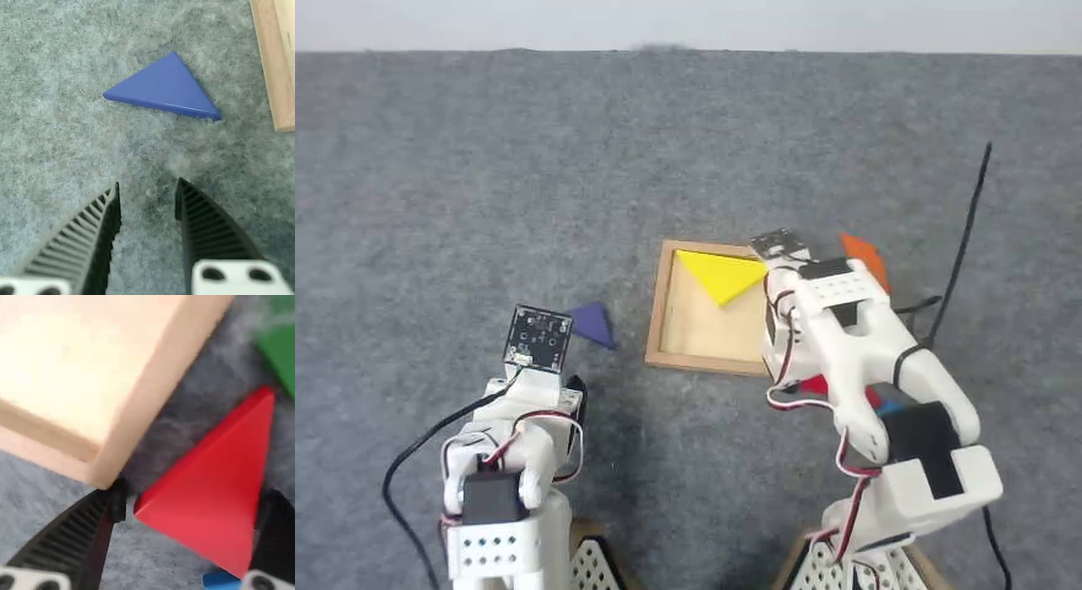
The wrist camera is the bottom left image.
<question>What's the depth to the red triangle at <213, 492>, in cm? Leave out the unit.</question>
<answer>10.4</answer>
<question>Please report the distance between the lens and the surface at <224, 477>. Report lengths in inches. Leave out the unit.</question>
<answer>3.9</answer>
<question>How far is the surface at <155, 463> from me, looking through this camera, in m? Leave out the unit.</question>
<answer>0.110</answer>
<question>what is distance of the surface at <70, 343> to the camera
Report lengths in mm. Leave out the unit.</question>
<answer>82</answer>
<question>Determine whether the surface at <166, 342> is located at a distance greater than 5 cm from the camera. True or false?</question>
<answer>True.</answer>
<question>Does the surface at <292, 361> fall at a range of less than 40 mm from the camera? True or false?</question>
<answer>False.</answer>
